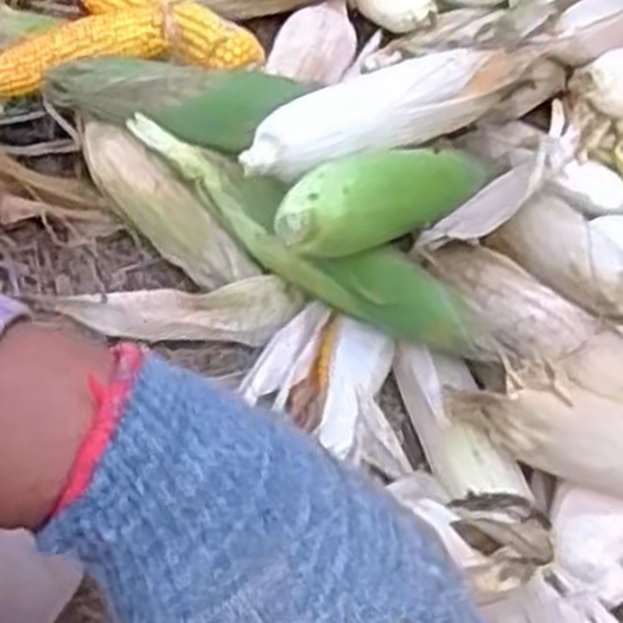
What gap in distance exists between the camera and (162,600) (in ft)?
0.81

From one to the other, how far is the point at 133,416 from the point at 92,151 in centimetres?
71.2

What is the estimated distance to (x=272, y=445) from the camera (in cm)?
26.8

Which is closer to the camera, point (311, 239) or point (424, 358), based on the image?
point (311, 239)

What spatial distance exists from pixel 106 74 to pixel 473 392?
402 millimetres

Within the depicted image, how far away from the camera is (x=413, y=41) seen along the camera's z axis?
1033 mm

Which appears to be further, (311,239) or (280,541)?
(311,239)

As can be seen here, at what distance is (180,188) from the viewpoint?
884 millimetres

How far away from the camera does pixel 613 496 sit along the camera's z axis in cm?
80.8

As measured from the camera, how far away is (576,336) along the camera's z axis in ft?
2.68

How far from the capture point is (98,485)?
24.3 cm

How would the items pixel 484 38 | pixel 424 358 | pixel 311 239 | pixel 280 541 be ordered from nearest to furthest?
pixel 280 541 < pixel 311 239 < pixel 424 358 < pixel 484 38

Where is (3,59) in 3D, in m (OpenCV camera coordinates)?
(-0.272, -0.222, 0.943)

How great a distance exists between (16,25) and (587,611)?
70.6 centimetres

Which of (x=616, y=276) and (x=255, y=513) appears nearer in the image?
(x=255, y=513)

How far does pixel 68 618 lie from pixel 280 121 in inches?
15.86

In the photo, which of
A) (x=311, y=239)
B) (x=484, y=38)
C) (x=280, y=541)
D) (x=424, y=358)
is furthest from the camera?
(x=484, y=38)

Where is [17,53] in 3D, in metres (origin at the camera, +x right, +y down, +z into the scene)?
(-0.258, -0.225, 0.936)

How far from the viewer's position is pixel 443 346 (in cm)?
83.3

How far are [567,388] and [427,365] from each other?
107 millimetres

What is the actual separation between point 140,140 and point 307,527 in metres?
0.67

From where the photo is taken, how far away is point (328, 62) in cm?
102.6

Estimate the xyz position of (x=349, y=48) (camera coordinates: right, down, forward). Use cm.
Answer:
(3.4, -24.9, 103.8)
